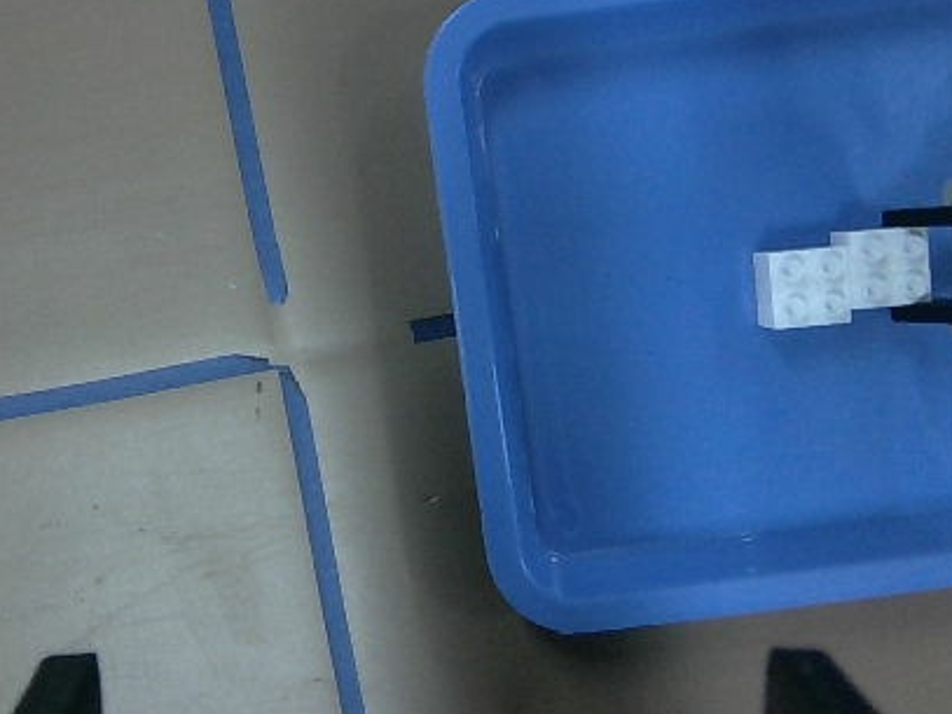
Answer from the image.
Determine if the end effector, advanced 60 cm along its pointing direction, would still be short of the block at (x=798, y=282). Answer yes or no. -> No.
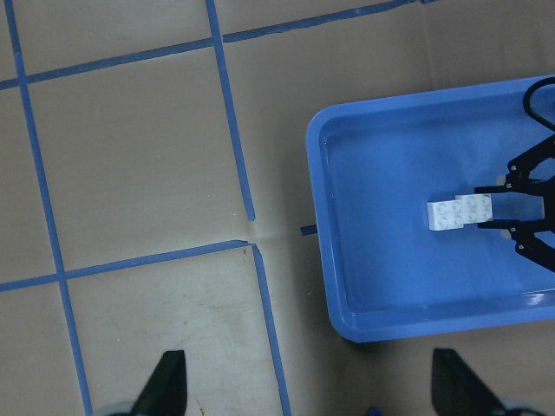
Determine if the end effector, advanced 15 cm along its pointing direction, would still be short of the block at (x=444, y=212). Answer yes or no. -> Yes.
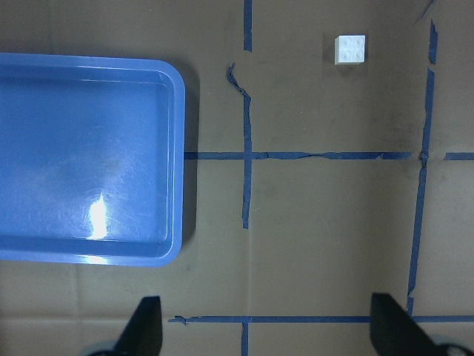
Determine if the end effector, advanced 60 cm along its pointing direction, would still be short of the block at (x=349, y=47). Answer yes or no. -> No.
